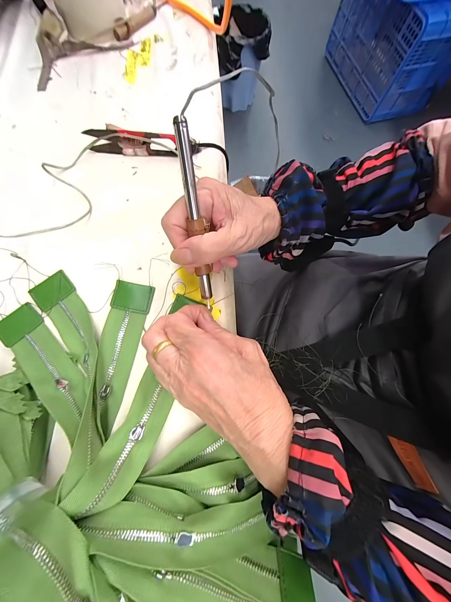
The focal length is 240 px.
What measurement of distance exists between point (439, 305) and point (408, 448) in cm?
14.8

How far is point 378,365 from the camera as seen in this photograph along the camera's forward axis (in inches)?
10.71

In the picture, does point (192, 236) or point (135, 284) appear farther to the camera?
point (135, 284)

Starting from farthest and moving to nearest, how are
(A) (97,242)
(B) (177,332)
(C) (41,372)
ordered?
1. (A) (97,242)
2. (C) (41,372)
3. (B) (177,332)

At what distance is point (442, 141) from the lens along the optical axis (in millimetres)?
222

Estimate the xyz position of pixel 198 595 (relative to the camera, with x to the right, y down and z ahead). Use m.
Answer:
(-0.016, 0.170, 0.137)

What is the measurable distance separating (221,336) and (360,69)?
1.463 meters

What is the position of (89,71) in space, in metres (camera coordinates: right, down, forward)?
(-0.167, -0.281, 0.290)

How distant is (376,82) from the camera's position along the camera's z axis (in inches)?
39.65

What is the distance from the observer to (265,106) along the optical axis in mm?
1057

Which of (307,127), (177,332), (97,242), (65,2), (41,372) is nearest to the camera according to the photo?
(177,332)

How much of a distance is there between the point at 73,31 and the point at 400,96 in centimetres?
132.4

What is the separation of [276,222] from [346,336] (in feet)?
0.592

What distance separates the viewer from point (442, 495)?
0.233 m

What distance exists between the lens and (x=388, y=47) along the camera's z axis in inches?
36.46

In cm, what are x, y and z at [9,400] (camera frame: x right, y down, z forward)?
(-15.6, 7.2, 17.1)

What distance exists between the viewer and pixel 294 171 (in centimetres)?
19.6

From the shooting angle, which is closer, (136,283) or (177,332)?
(177,332)

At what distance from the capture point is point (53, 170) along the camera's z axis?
248 millimetres

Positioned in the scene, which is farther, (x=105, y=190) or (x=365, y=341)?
(x=365, y=341)

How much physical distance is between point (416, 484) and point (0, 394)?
15.28 inches

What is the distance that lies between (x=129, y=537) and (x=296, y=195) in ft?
0.862

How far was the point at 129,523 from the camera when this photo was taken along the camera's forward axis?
0.490 ft
